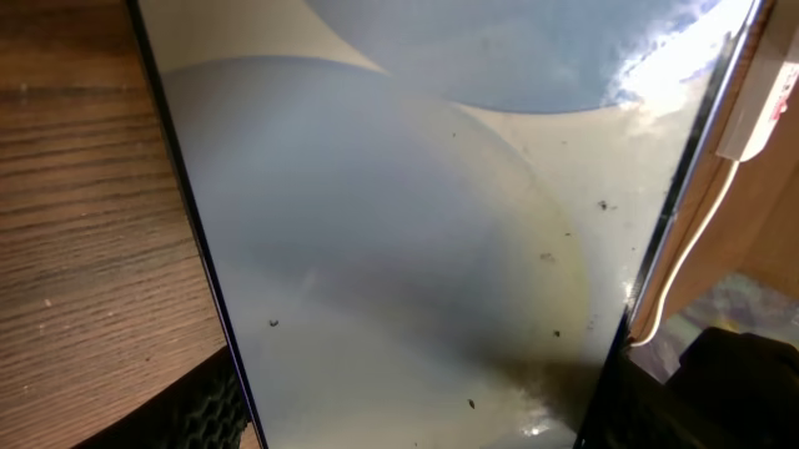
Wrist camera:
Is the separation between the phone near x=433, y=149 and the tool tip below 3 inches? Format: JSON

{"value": true}

